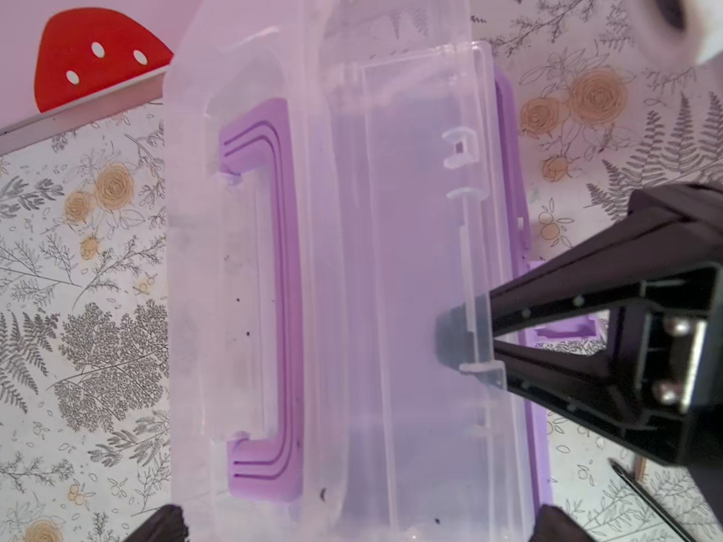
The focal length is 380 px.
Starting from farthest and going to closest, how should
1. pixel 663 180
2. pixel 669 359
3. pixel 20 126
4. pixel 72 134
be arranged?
pixel 20 126 > pixel 72 134 > pixel 663 180 > pixel 669 359

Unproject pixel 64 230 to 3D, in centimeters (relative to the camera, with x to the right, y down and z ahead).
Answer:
(-28.0, -3.4, 36.2)

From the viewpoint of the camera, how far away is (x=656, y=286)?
0.102 m

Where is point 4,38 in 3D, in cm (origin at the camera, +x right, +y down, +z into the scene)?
(-29.2, -17.7, 33.1)

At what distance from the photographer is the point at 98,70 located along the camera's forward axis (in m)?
0.377

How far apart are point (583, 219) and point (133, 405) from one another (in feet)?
1.283

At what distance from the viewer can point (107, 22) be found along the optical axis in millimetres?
338

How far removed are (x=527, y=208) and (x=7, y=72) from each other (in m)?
0.457

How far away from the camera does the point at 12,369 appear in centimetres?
35.0

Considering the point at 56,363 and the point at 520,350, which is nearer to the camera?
the point at 520,350

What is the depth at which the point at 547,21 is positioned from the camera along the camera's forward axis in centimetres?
30.9

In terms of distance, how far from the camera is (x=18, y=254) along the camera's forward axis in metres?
0.368

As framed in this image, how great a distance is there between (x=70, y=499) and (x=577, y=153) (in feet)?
1.635

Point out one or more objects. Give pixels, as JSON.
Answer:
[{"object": "lilac handle", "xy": [289, 307]}]

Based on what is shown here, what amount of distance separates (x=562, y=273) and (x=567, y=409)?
0.043 metres

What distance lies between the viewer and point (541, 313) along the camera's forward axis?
0.387 ft

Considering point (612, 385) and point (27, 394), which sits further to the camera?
point (27, 394)

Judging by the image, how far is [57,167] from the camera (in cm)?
37.4
